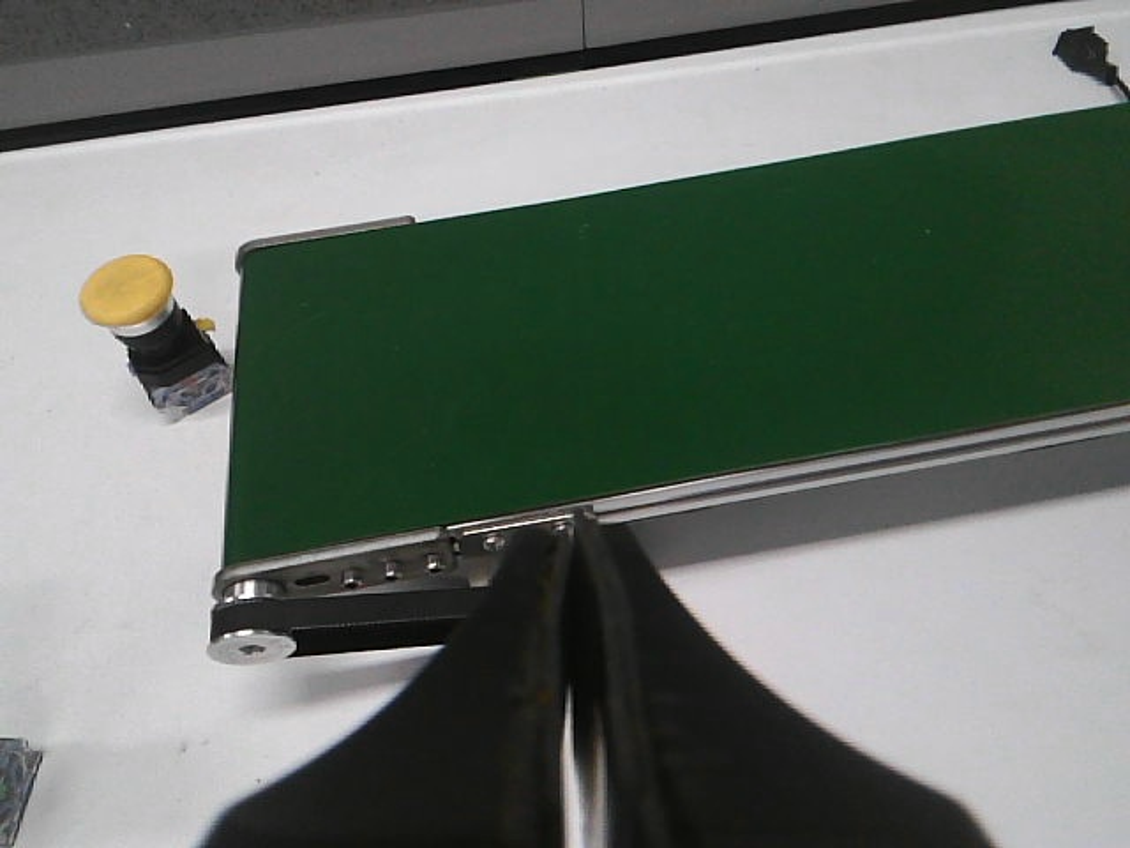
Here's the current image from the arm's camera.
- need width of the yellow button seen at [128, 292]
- 0.037 m
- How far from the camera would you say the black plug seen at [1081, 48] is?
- 0.523 m
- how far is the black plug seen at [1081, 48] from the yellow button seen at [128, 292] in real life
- 0.539 m
